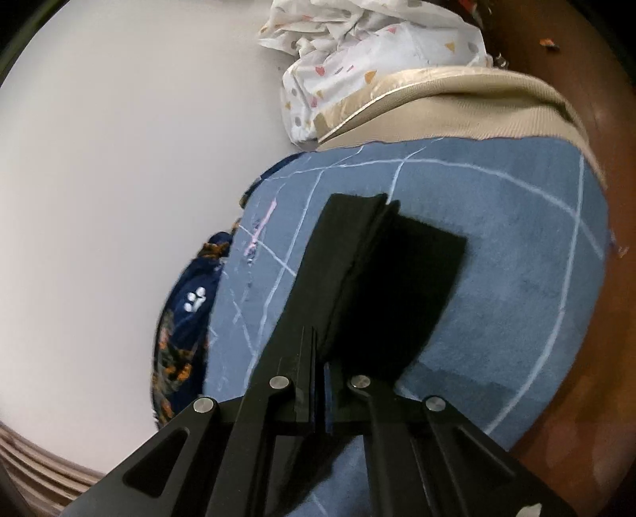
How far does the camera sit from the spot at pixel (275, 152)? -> 667 mm
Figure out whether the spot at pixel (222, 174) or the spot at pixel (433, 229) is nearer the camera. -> the spot at pixel (433, 229)
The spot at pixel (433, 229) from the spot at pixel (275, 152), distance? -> 669 mm
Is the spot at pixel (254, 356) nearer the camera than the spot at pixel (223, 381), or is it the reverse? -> the spot at pixel (254, 356)
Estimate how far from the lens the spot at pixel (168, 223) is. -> 586 mm
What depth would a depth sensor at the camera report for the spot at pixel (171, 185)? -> 565 mm
